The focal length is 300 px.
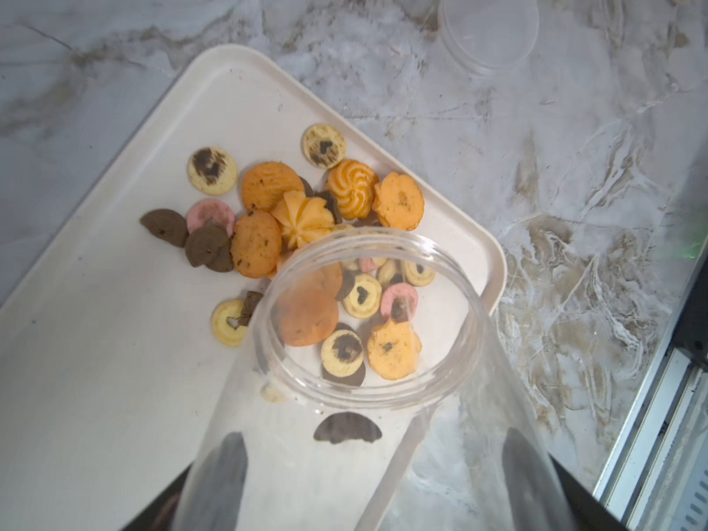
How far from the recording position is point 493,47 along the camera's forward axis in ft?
0.81

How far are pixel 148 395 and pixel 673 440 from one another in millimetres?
444

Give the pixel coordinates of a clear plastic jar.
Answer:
(324, 470)

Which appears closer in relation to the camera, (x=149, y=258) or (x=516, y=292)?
(x=149, y=258)

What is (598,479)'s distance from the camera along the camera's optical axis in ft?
0.80

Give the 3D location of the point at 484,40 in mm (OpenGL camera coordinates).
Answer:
(110, 176, -247)

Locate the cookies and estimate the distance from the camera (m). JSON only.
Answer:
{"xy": [281, 209], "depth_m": 0.199}

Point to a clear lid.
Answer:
[486,32]

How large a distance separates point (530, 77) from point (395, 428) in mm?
287

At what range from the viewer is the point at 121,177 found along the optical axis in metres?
0.21

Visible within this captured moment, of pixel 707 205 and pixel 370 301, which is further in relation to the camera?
pixel 707 205

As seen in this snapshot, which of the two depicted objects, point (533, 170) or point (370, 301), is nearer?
point (370, 301)

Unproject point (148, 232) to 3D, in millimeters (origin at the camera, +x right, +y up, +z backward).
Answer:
(-133, 19, -208)

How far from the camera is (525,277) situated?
24.3 cm

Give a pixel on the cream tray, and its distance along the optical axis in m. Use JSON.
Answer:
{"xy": [72, 344], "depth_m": 0.199}

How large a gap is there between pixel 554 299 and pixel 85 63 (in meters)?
0.38

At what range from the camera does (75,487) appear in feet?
0.64

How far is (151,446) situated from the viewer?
0.656ft

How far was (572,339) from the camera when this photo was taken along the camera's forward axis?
0.806 feet

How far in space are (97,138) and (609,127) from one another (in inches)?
16.08

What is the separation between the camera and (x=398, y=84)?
239 millimetres
